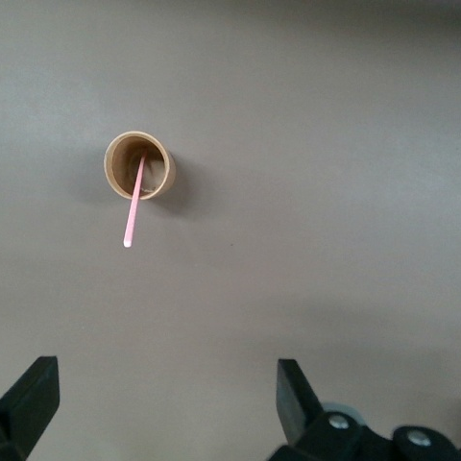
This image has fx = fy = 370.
(1) Would you say the tan cup is less than 40 inches from the gripper's fingertips?
Solution: yes
